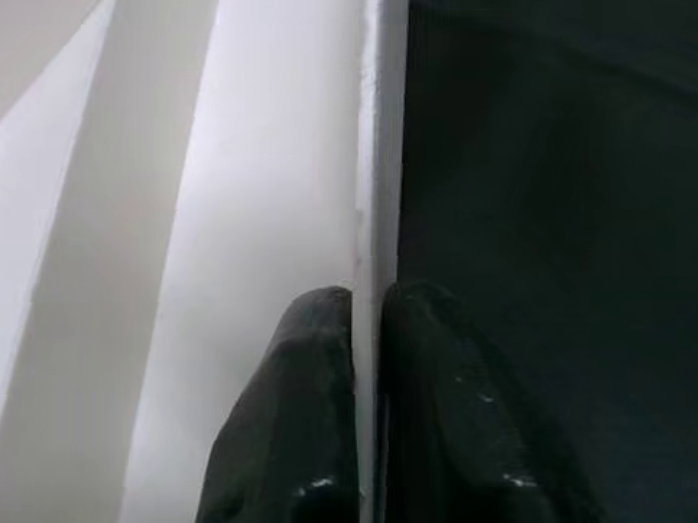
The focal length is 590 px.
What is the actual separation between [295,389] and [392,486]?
0.019 metres

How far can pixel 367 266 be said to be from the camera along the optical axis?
81 millimetres

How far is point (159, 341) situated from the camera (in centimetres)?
14.0

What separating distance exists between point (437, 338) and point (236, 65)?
0.132 m

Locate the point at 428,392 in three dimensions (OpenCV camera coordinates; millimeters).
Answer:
(9, 15, 67)

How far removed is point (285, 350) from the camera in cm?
7.1

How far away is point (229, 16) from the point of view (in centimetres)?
18.7

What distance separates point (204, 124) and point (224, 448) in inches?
4.87

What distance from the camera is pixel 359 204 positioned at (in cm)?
8.6

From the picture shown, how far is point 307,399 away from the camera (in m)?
0.064

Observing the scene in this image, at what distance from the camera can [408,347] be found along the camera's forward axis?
75 millimetres

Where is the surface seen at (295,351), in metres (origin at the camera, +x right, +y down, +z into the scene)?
(-0.006, 0.011, 0.070)

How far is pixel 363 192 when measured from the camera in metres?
0.086

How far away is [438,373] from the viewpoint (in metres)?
0.069

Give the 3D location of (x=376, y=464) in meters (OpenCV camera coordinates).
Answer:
(0.003, 0.026, 0.074)
